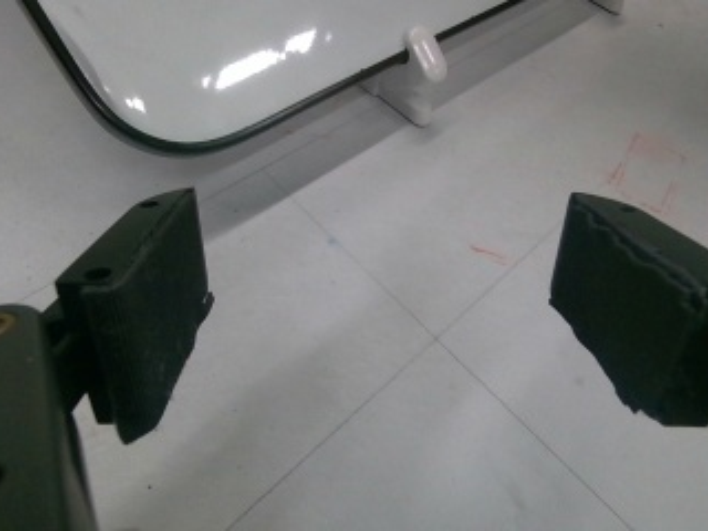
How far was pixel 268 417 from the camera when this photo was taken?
136mm

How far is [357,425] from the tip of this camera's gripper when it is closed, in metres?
0.059

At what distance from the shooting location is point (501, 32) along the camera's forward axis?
0.853 feet

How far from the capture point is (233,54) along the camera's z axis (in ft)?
0.493

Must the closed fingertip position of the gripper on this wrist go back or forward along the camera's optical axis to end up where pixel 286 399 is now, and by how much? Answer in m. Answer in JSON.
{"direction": "forward", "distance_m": 0.032}

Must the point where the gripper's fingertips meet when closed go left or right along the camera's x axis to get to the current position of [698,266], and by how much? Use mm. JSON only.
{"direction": "right", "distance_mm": 50}

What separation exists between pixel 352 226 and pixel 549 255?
0.075 metres

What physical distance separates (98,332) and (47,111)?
15.9 centimetres

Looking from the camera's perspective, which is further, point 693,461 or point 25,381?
point 693,461

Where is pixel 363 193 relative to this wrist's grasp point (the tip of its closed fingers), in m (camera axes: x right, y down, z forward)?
(0.000, -0.023, 0.078)

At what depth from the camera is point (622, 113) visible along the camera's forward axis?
0.235 metres

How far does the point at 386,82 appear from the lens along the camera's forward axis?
0.207m

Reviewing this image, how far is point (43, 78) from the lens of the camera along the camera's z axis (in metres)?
0.198

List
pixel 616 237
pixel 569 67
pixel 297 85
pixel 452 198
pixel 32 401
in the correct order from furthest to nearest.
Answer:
pixel 569 67, pixel 452 198, pixel 297 85, pixel 616 237, pixel 32 401

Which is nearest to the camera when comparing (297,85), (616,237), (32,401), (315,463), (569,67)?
(32,401)

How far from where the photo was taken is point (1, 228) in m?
0.158

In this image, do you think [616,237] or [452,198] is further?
[452,198]

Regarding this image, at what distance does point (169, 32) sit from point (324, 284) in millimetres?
90

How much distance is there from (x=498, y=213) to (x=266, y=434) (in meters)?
0.120

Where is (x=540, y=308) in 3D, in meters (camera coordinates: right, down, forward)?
(0.065, 0.015, 0.168)

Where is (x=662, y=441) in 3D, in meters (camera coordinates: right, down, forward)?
(0.095, 0.054, 0.147)

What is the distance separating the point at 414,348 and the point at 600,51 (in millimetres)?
215

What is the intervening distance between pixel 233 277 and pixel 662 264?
122 millimetres

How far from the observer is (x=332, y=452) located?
0.133 m

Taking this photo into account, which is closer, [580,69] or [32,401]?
[32,401]

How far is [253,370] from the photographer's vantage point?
0.468 feet

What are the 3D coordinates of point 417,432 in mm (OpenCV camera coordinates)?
(18, 48, 139)
